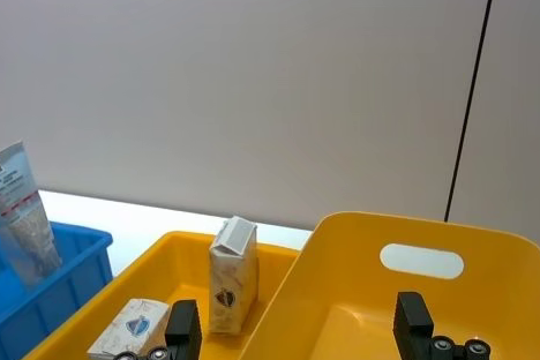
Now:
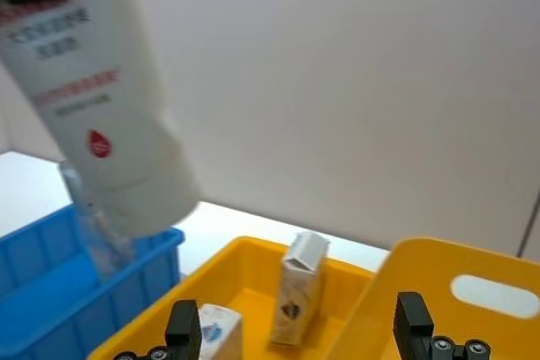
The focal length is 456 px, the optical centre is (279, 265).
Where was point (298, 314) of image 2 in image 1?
[233, 301]
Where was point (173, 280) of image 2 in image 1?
[104, 282]
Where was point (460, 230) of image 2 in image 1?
[386, 203]
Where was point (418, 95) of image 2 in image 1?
[329, 75]
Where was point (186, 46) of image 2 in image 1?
[93, 43]
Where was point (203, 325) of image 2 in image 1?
[130, 320]
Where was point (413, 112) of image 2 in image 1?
[327, 92]
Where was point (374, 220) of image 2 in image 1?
[304, 203]
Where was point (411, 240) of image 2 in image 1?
[335, 215]
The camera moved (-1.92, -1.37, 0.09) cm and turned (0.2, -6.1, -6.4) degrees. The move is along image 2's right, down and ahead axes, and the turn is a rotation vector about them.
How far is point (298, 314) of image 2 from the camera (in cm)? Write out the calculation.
Same point in image 1: (233, 301)
Lens distortion: small
Corrected for the turn = (233, 301) rotated by (-0.2, 6.1, 6.4) degrees = (278, 300)
Parallax in x = 278 - 298 = -20 px
Pixels from centre = 278 - 279 = -1 px
Depth = (focal length × move right - pixels from centre × move ahead) / parallax = (456 × (-1.92) - (-1) × 0.09) / (-20) = (-875.52 - (-0.09)) / (-20) = -875.43 / (-20) = 43.8 cm
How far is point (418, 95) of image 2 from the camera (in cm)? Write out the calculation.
Same point in image 1: (329, 75)
Lens distortion: small
Corrected for the turn = (329, 75) rotated by (-0.2, 6.1, 6.4) degrees = (400, 83)
Parallax in x = 400 - 418 = -18 px
Pixels from centre = 400 - 279 = 121 px
Depth = (focal length × move right - pixels from centre × move ahead) / parallax = (456 × (-1.92) - 121 × 0.09) / (-18) = (-875.52 - 10.89) / (-18) = -886.41 / (-18) = 49.2 cm
